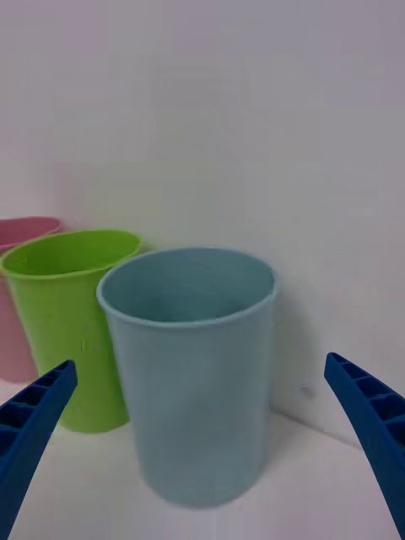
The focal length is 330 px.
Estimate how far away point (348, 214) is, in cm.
30.8
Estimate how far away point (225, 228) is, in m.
0.383
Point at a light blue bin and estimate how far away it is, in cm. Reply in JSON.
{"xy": [194, 422], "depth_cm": 28.7}
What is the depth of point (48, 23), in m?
0.415
